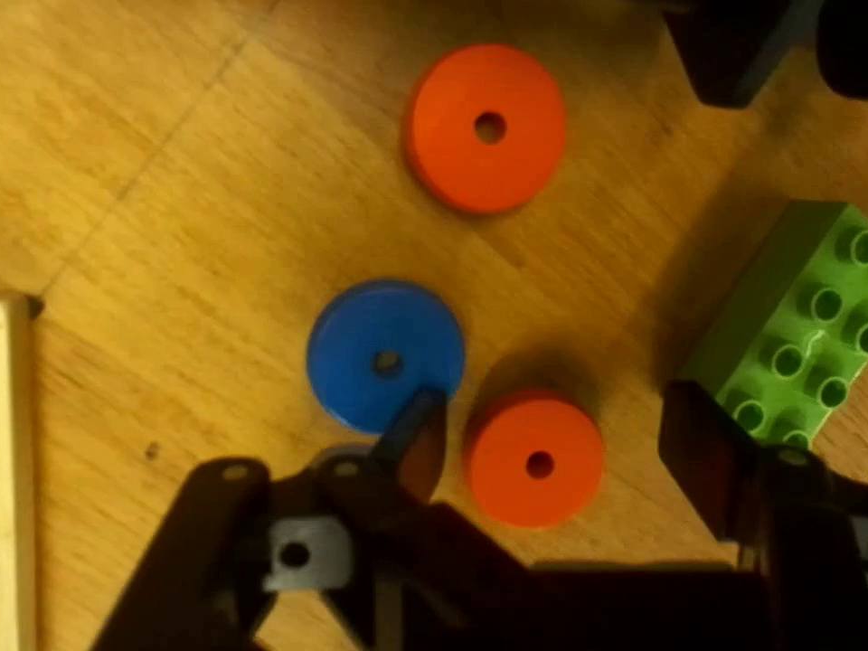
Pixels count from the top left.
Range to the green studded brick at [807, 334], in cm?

15.3 centimeters

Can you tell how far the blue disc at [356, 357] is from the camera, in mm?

151 millimeters

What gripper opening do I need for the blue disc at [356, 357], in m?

0.037 meters

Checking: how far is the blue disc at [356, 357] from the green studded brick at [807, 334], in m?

0.104 meters

